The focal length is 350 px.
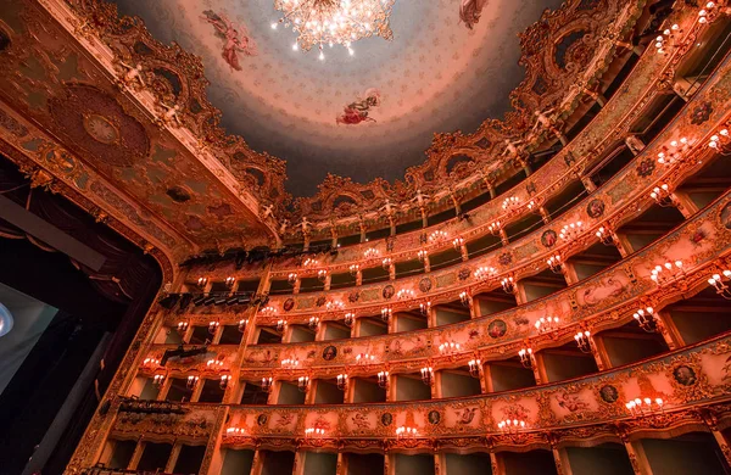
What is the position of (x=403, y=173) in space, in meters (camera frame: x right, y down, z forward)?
(1.87, -3.11, 16.98)

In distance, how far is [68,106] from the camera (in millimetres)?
13391

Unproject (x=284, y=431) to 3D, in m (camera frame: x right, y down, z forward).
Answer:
(-2.68, 6.43, 11.55)

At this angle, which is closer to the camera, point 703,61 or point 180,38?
point 703,61

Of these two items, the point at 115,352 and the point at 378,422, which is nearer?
the point at 378,422

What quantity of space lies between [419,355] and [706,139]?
9261 mm

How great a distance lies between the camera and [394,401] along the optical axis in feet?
35.6

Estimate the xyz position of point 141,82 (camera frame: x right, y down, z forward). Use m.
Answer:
(-8.31, -5.77, 12.98)

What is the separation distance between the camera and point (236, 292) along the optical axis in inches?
635

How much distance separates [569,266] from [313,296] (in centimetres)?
998

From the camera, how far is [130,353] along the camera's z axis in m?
15.3

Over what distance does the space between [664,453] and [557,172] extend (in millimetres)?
8369

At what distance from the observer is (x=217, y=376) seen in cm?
1405

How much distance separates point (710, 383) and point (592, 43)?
10604 millimetres

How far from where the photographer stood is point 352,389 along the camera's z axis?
40.4 feet

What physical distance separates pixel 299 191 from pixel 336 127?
3.86m

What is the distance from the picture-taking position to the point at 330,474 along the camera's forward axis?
11258mm

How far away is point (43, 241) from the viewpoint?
14.0m

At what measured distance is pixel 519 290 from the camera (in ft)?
36.3

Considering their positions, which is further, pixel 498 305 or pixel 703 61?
pixel 498 305

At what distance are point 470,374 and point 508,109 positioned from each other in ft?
33.8

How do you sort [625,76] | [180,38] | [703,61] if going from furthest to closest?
[180,38] > [625,76] > [703,61]

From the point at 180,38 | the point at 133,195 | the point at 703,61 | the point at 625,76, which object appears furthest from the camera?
the point at 133,195
